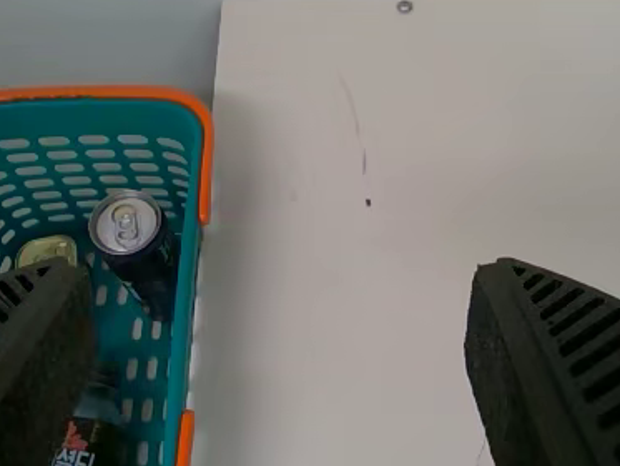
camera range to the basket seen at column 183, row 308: 40.2 cm
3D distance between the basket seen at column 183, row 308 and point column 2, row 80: 44.9 cm
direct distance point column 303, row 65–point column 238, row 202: 14.4 cm
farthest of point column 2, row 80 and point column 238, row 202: point column 2, row 80
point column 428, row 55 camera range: 56.5 cm
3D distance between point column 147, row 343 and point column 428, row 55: 36.5 cm
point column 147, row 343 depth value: 60.6 cm
